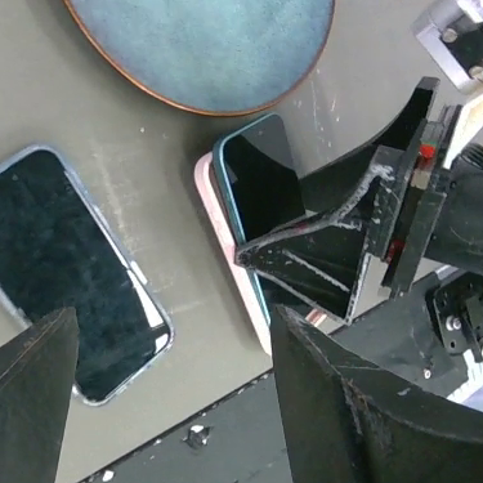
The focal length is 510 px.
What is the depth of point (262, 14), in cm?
34.7
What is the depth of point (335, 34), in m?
0.393
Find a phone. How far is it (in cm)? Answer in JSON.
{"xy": [26, 222], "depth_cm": 28.0}
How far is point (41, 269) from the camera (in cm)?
28.5
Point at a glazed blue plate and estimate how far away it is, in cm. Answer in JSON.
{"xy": [218, 28], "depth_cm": 33.3}
